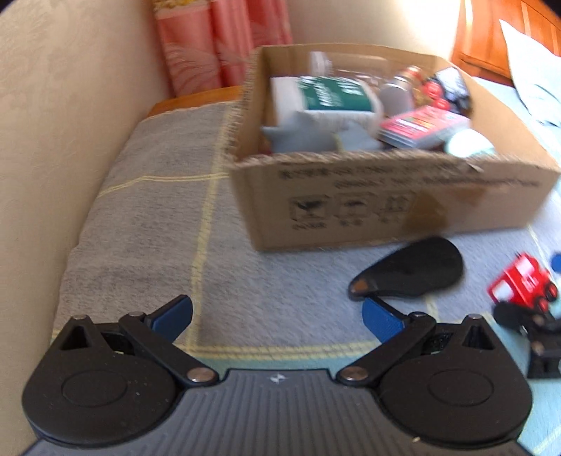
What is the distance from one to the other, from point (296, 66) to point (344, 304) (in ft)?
0.930

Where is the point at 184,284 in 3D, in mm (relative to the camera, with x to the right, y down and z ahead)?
(-62, 33, 168)

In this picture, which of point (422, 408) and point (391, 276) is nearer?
point (422, 408)

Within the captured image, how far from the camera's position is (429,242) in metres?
0.156

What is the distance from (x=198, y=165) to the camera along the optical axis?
23.6cm

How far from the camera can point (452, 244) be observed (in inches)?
6.02

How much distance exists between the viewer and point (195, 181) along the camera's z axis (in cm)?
22.4

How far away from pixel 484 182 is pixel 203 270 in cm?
19.0

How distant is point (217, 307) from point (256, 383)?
10.7 cm

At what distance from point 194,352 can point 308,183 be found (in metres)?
0.117

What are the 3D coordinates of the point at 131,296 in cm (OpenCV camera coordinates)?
(-10.4, 4.3, 16.4)

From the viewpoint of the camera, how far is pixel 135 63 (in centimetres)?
29.5

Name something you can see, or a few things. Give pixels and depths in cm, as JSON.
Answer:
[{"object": "black case", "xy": [410, 275], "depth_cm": 14.5}]

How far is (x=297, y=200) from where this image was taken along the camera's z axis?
13.2cm

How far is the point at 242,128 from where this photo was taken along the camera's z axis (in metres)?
0.140

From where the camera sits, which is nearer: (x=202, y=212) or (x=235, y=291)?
(x=235, y=291)

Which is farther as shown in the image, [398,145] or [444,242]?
[398,145]

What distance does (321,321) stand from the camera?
14.8cm
